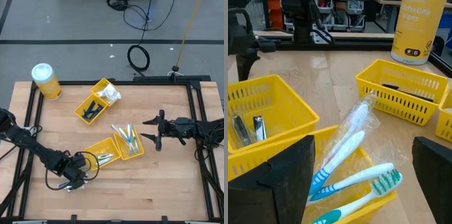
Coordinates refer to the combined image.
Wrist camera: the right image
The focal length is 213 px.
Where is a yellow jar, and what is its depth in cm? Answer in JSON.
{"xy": [419, 24], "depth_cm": 53.0}
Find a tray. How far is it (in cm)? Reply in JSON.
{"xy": [278, 103], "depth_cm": 36.5}
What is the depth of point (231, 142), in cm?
24.5
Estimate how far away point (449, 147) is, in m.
0.33
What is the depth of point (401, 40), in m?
0.57
